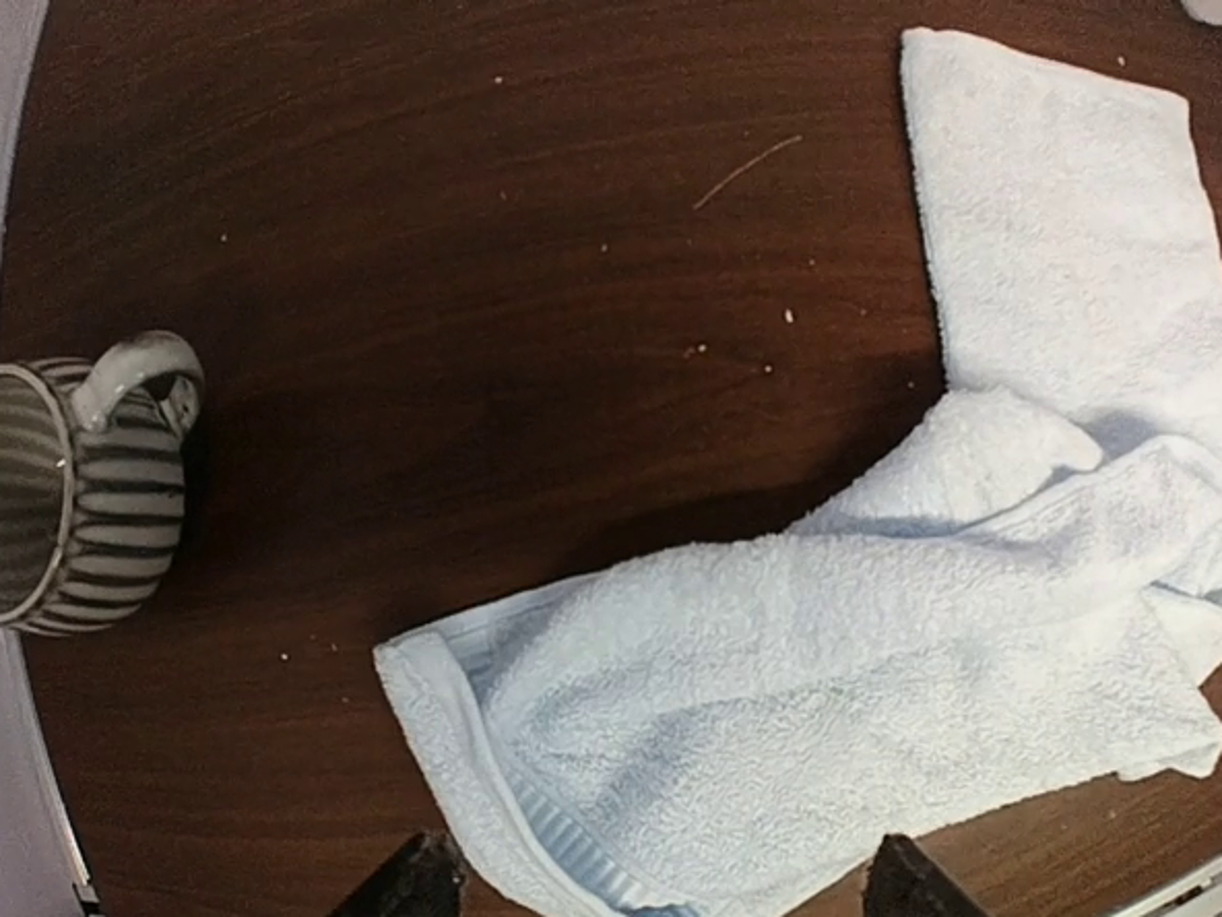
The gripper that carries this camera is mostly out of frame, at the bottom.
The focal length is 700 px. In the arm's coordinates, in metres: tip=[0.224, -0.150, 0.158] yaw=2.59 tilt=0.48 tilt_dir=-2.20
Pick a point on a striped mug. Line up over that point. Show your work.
Striped mug: at (77, 449)
Spot straight below the gripper: (642, 700)
Error right in the image ≈ -0.175 m
Error up in the image ≈ 0.075 m
Image right, in the arm's axes = (cos(yaw), sin(yaw)) = (cos(2.59), sin(2.59)) = (-0.852, 0.524)
Image up, in the arm's axes = (-sin(yaw), cos(yaw)) = (-0.524, -0.852)
Move = error right * image right + error up * image up = -0.175 * (-0.852, 0.524) + 0.075 * (-0.524, -0.852) = (0.110, -0.156) m
Goal = tip + move = (0.224, -0.150) + (0.110, -0.156) = (0.334, -0.306) m
Distance to move = sqrt(0.110^2 + (-0.156)^2) = 0.191 m
Lined up already (within 0.02 m)? 0.191 >= 0.02, so no
